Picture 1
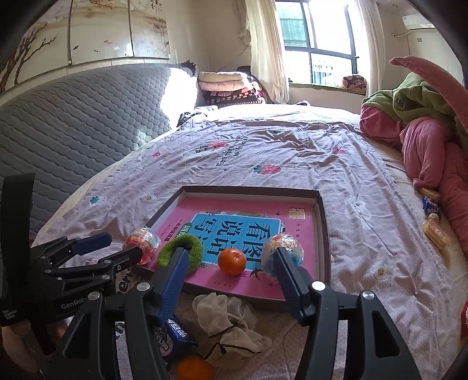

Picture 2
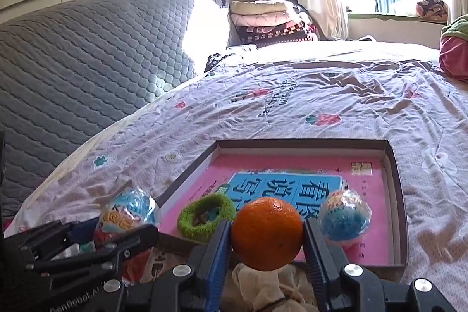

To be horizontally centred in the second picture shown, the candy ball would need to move left.
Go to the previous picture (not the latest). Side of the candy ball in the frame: left.
